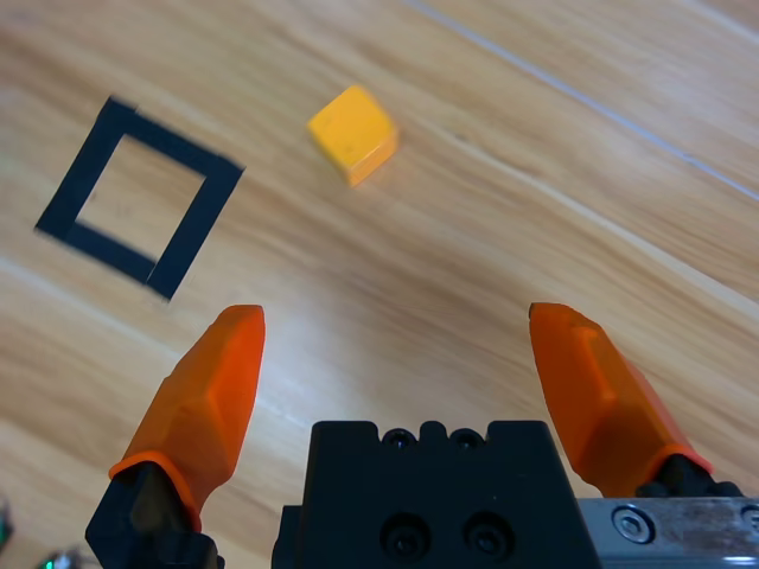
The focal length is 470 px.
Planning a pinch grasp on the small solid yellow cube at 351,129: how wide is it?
It's about 4.1 centimeters across.
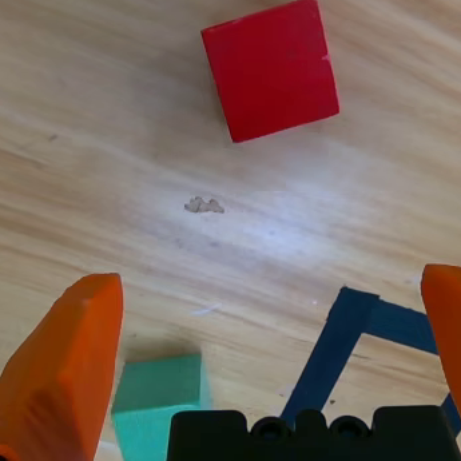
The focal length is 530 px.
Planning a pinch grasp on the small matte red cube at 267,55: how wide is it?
It's about 3.9 centimeters across.
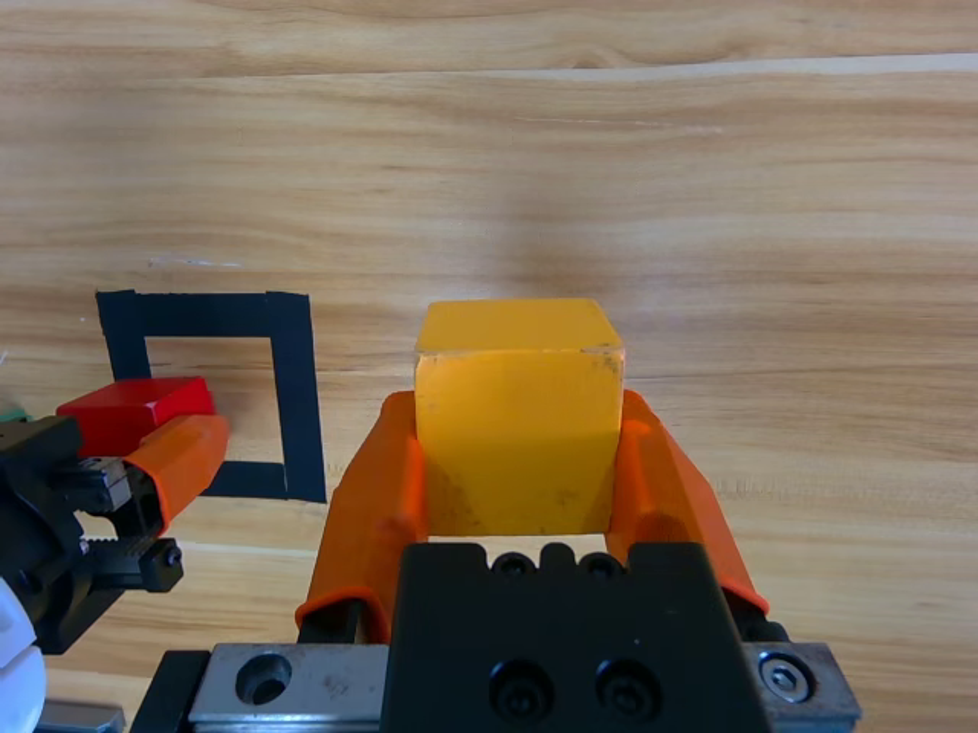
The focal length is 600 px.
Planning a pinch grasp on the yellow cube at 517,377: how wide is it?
It's about 4.0 centimeters across.
